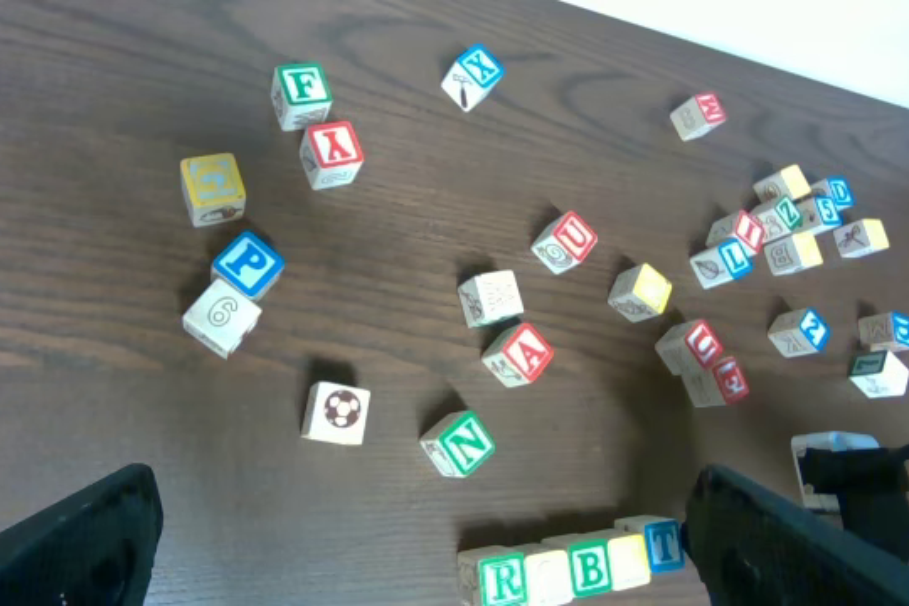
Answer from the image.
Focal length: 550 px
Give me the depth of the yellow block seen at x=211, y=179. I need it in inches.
~12.3 inches

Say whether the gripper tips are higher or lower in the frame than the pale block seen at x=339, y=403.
lower

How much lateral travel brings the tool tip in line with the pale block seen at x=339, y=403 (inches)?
left: 1.8 inches

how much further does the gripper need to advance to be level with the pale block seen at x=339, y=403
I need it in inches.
~7.0 inches

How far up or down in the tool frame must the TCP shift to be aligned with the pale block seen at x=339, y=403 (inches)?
down: 4.4 inches

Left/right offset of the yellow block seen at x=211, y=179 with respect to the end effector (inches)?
left: 4.7 inches

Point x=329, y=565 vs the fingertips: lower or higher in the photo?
lower

